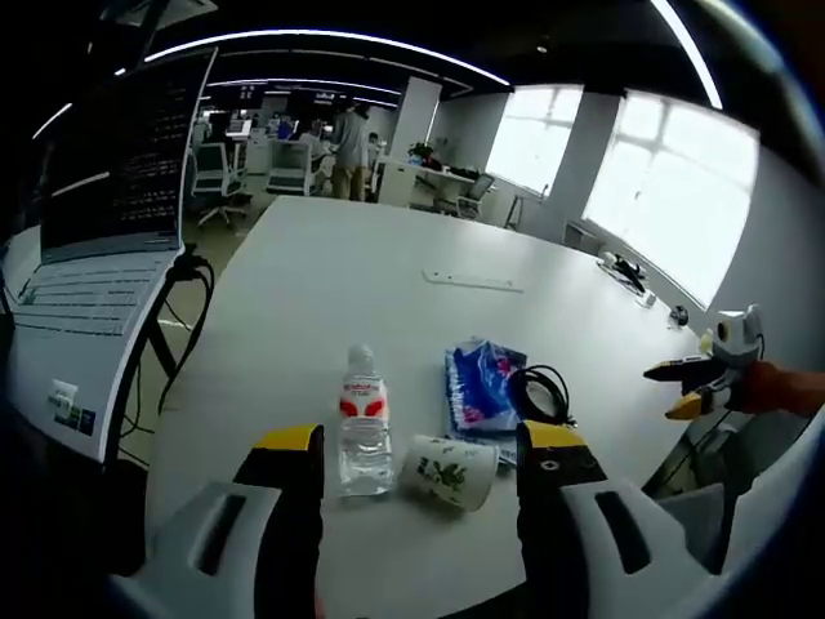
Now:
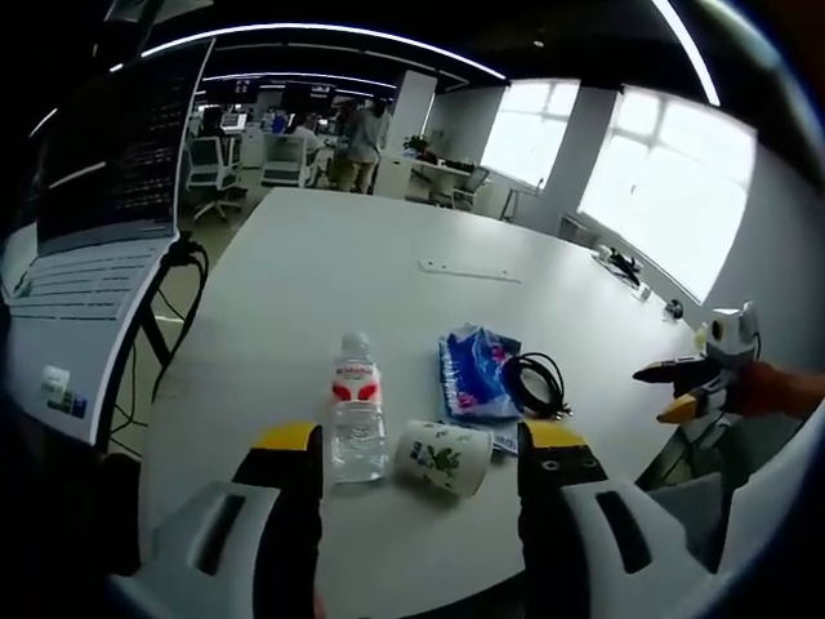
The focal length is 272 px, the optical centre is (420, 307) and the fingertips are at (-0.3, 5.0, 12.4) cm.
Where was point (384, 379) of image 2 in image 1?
[391, 395]
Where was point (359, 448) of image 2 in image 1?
[365, 463]
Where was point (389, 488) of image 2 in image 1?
[395, 501]
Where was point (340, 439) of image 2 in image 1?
[348, 453]
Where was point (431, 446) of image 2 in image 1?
[437, 462]
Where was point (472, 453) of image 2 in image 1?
[478, 468]
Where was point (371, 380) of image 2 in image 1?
[378, 396]
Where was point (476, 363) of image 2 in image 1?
[482, 376]
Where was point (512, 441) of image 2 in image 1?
[517, 454]
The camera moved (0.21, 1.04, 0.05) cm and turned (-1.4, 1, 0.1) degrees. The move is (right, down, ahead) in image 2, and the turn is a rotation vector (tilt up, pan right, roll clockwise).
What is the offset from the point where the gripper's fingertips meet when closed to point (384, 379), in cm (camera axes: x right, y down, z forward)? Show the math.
Match in image 1: (391, 395)
Lens distortion: small
With the camera's turn undone = (391, 395) rotated by (1.4, -1, -0.1) degrees = (387, 388)
Parallax in y = 388 - 379 = 9 px, too small to triangulate
Estimated depth ~ 33.5 cm
Right of the camera ~ -4.6 cm
Down from the camera ~ 9.2 cm
From the fingertips = (right, down, depth) - fingertips = (-4.6, 9.2, 33.5) - (-0.3, 5.0, 12.4) = (-4.3, 4.2, 21.1) cm
Is that point where the fingertips would close? no
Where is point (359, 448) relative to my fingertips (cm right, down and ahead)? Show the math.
Match in image 1: (365, 463)
Lens distortion: too large to triangulate
Estimated depth ~ 23.5 cm
Right of the camera ~ -6.0 cm
Down from the camera ~ 13.7 cm
From the fingertips = (right, down, depth) - fingertips = (-6.0, 13.7, 23.5) - (-0.3, 5.0, 12.4) = (-5.7, 8.7, 11.1) cm
Is that point where the fingertips would close? no
